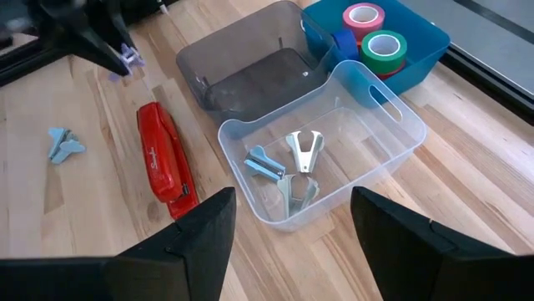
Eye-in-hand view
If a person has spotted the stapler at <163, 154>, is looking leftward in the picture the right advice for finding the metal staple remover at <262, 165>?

no

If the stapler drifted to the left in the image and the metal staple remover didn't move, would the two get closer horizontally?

no

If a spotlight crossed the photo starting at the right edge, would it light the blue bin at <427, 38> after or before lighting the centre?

before

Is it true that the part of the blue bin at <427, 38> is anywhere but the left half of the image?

yes

